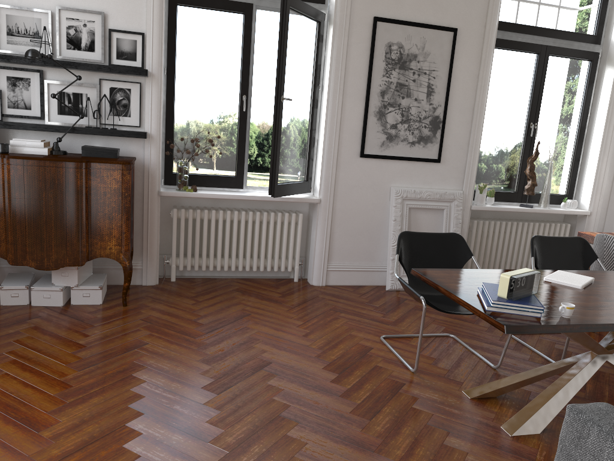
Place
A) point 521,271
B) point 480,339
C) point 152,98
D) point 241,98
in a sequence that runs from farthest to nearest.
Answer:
point 241,98, point 152,98, point 480,339, point 521,271

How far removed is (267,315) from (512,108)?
144 inches

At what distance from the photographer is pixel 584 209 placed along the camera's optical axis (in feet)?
20.4

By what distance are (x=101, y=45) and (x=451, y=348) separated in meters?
3.80

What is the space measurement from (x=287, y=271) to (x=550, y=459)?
3456mm

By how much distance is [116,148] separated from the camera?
14.9 feet

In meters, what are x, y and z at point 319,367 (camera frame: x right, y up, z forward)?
(0.09, -0.85, 3.60)

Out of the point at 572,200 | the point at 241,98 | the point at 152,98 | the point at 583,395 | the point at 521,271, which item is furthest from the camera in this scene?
the point at 572,200

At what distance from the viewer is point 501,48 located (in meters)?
5.75

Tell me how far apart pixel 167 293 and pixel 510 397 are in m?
3.02

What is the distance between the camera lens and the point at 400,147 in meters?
5.39

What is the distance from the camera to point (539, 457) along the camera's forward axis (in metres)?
2.77

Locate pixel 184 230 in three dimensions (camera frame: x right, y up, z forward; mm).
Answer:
(-1192, 116, 5168)

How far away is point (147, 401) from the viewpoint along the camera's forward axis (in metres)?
2.99

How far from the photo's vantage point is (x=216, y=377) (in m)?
3.35

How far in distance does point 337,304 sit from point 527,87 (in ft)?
10.8

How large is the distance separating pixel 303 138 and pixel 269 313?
178 centimetres

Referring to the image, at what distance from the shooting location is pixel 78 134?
4.64 m

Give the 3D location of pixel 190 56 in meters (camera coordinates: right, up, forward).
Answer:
(-1.09, 1.74, 4.99)

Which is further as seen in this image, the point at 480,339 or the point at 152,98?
the point at 152,98

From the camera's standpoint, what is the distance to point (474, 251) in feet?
20.0

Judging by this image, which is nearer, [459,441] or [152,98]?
[459,441]

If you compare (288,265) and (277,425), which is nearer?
(277,425)
